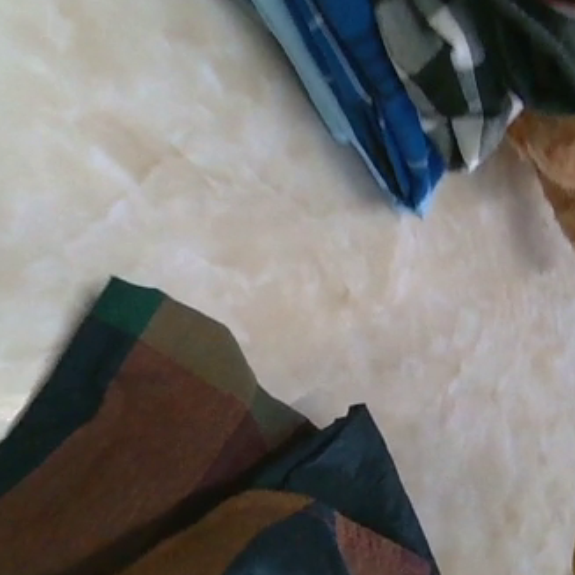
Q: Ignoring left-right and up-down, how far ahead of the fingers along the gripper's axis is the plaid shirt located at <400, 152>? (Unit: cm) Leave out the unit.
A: 30.6
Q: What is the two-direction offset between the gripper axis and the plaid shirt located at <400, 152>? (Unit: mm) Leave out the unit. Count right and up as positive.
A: [+69, -34]
